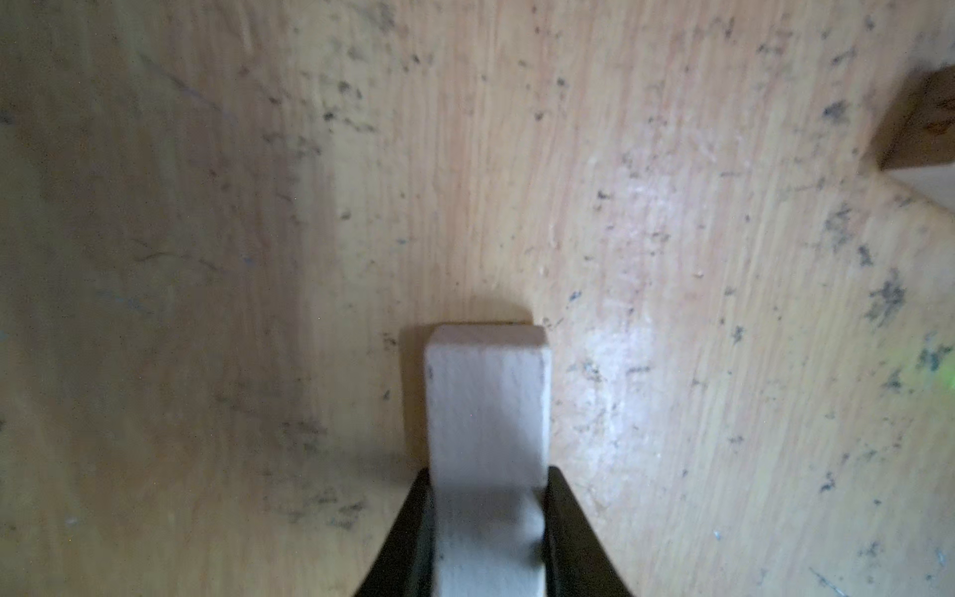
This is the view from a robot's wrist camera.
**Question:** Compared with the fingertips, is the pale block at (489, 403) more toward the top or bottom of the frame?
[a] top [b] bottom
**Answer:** a

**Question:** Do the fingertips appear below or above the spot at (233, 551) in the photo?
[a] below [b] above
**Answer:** b

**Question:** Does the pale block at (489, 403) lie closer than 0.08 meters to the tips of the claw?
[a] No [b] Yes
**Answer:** b

